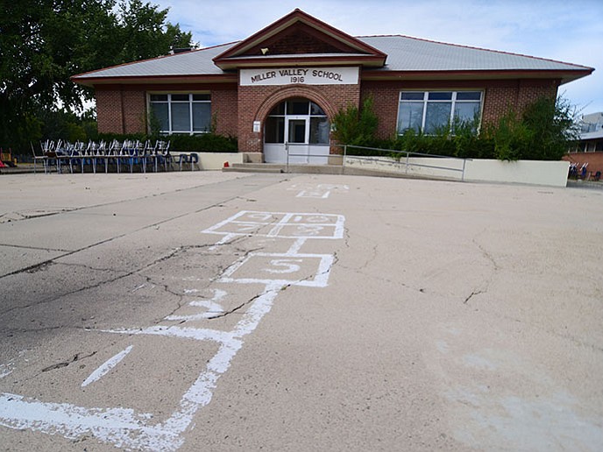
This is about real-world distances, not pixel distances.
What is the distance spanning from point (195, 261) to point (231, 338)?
1857 mm

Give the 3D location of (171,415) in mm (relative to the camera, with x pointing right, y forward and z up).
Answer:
(-648, 1910, -944)

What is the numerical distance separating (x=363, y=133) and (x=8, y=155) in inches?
1768

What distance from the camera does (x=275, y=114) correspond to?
791 inches

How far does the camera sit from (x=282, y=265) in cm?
424

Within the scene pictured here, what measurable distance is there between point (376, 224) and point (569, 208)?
18.2 ft

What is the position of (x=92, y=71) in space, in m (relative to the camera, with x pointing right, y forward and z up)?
(-11.56, 21.19, 8.55)

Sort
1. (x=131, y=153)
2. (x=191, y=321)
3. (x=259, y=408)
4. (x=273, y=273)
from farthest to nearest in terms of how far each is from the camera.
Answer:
(x=131, y=153)
(x=273, y=273)
(x=191, y=321)
(x=259, y=408)

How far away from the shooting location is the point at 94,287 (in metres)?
3.53

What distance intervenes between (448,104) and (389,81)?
302 centimetres

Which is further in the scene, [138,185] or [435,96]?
[435,96]

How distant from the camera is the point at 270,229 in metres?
5.93

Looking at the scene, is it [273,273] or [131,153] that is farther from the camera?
[131,153]

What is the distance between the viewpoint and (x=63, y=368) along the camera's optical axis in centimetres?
228

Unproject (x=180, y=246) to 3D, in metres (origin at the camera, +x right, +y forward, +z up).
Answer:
(-1.53, 4.87, -0.26)

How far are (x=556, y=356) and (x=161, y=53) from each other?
115 ft

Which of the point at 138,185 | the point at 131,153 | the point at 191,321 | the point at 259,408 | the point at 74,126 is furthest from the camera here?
the point at 74,126

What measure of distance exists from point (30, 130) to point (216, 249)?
29.1m

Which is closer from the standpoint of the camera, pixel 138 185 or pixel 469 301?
pixel 469 301

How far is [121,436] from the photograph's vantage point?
1.77 metres

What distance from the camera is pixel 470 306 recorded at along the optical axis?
3.25 metres

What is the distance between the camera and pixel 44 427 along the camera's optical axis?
1.82m

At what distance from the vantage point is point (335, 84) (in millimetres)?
18107
